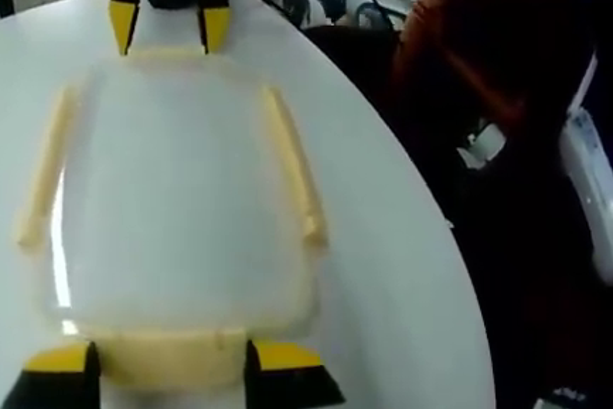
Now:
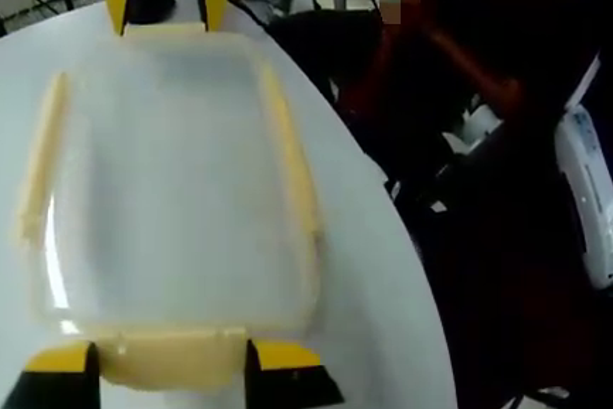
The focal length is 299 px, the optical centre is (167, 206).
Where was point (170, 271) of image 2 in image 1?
[204, 259]
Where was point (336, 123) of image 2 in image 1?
[372, 117]
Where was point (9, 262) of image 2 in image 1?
out of view
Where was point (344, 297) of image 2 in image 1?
[397, 298]
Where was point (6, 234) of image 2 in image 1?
out of view
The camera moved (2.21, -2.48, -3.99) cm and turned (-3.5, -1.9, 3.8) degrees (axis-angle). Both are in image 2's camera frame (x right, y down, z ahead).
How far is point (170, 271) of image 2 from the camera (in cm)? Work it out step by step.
Match in image 1: (204, 259)
Lens distortion: small
Without the rotation = (204, 259) rotated by (3.5, 1.9, -3.8) degrees = (217, 238)
Parallax in x = 217 − 170 = 47 px
Pixels from centre = 217 − 167 = 50 px
Depth = (focal length × move right − pixels from centre × move ahead) / parallax = (299 × 2.21 − 50 × (-3.99)) / 47 = (660.79 − (-199.5)) / 47 = 860.29 / 47 = 18.3 cm
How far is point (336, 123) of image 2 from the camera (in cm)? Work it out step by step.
Match in image 1: (372, 117)
Lens distortion: too large to triangulate
Estimated depth ≈ 22.9 cm
